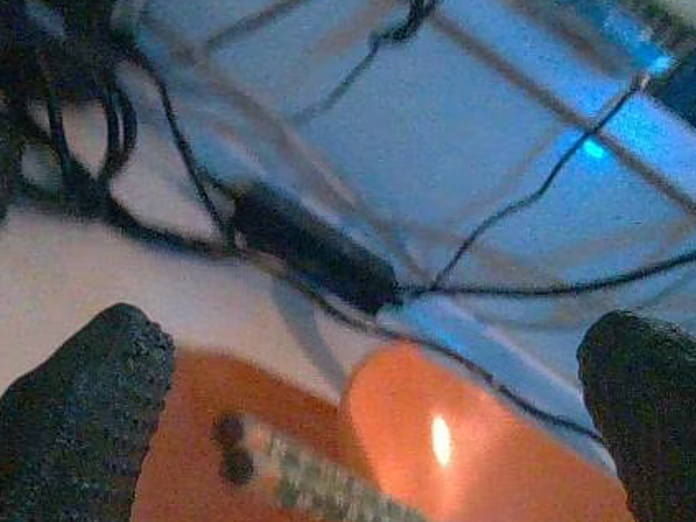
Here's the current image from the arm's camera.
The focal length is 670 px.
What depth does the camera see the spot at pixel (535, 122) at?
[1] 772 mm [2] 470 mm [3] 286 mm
2
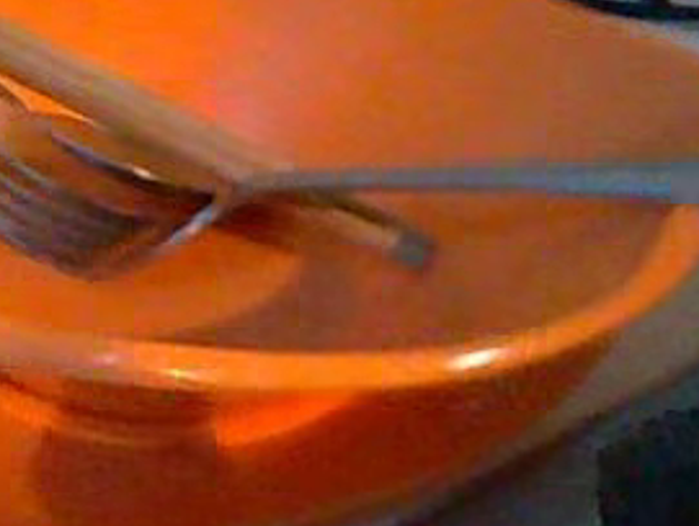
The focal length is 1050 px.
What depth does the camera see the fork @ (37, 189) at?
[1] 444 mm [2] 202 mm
2
